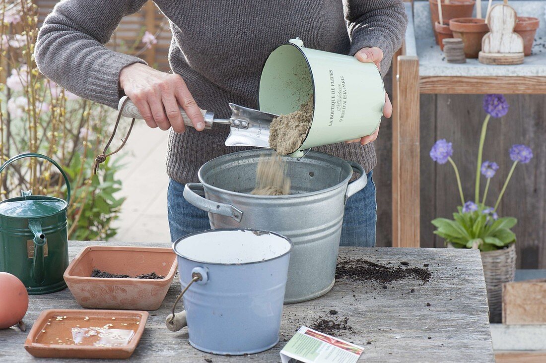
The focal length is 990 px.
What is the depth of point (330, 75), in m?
1.61
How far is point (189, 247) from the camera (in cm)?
151.9
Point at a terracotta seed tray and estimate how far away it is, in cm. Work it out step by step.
Pixel: (86, 334)
Edge pixels: (27, 337), (143, 330)
Span in the image = √((143 − 27)² + (337 − 330)²) = 116 px
Real span ≈ 17.7 cm
Depth = focal length × real span / span in the image = 990 × 17.7 / 116 = 151.1 cm
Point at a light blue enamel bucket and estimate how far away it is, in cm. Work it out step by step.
Pixel: (231, 289)
Edge pixels: (220, 353), (240, 229)
Span in the image = √((240 − 220)² + (353 − 229)²) = 126 px
Real span ≈ 18.6 cm
Depth = focal length × real span / span in the image = 990 × 18.6 / 126 = 146.1 cm
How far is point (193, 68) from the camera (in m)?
1.93
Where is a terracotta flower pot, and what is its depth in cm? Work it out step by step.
Pixel: (120, 286)
Edge pixels: (65, 280), (175, 272)
Span in the image = √((175 − 65)² + (280 − 272)²) = 110 px
Real span ≈ 17.9 cm
Depth = focal length × real span / span in the image = 990 × 17.9 / 110 = 161.1 cm
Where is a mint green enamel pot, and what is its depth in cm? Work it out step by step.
Pixel: (328, 88)
Edge pixels: (263, 68), (380, 115)
Span in the image = √((380 − 263)² + (115 − 68)²) = 126 px
Real span ≈ 21.3 cm
Depth = focal length × real span / span in the image = 990 × 21.3 / 126 = 167.4 cm
